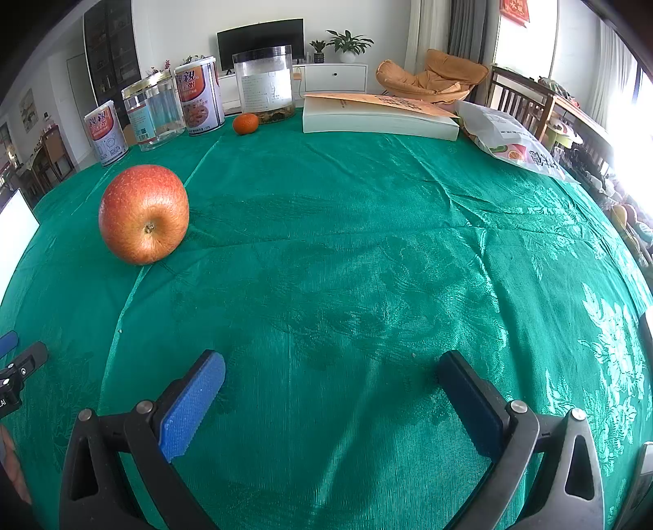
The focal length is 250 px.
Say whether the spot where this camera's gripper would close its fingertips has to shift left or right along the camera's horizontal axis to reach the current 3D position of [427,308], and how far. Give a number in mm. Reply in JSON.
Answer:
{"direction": "right", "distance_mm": 50}

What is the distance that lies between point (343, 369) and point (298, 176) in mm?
160

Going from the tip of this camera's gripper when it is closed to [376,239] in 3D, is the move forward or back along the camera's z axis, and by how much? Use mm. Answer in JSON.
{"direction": "forward", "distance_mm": 25}

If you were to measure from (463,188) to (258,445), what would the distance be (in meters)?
0.24

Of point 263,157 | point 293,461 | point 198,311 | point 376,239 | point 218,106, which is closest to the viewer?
point 293,461

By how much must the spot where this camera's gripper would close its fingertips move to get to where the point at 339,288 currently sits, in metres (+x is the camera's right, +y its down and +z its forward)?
(0.004, -0.033, 0.004)

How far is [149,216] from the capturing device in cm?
11.4

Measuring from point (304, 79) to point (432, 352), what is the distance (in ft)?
8.40

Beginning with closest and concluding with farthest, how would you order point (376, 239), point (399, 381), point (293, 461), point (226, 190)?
point (293, 461) < point (399, 381) < point (376, 239) < point (226, 190)

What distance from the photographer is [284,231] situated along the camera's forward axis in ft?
0.52

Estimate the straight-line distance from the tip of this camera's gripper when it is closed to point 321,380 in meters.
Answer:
0.03

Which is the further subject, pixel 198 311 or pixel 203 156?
pixel 203 156

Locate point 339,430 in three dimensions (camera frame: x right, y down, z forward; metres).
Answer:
(0.004, 0.062, 0.091)

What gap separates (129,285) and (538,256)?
0.31 m

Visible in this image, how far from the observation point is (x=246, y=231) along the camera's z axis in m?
0.16

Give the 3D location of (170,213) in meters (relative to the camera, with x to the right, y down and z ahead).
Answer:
(-0.095, -0.040, 0.124)

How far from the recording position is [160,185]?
0.12 metres

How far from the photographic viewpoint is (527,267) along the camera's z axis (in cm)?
14.3

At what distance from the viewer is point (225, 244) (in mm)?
152

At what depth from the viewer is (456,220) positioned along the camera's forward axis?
167 mm

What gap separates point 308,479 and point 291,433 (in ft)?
0.07

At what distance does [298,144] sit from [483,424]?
0.28m

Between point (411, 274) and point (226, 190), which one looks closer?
point (411, 274)

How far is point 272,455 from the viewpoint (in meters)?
0.08

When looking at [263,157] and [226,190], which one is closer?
[226,190]

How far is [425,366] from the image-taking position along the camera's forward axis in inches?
4.21

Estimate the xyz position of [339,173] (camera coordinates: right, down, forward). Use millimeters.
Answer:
(8, -92, 202)
